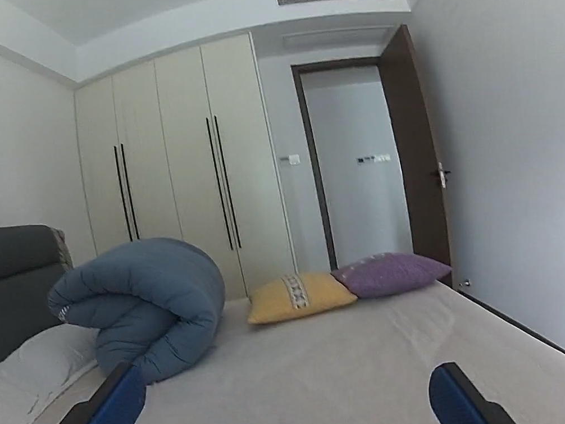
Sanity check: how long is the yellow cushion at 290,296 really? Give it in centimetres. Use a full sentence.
The actual length of the yellow cushion at 290,296 is close to 36.3 centimetres.
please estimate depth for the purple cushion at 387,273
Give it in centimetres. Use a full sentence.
The purple cushion at 387,273 sits 127.5 centimetres from the camera.
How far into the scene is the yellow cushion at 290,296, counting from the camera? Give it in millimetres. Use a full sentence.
From the lens, the yellow cushion at 290,296 is about 1299 millimetres away.
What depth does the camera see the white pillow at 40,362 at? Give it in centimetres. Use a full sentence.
From where the picture was taken, the white pillow at 40,362 is about 102.6 centimetres away.
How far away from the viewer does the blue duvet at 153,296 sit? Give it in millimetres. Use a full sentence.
The z-distance from the camera to the blue duvet at 153,296 is 968 millimetres.
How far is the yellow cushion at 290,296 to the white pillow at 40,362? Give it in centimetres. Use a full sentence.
The distance of the yellow cushion at 290,296 from the white pillow at 40,362 is about 102.1 centimetres.
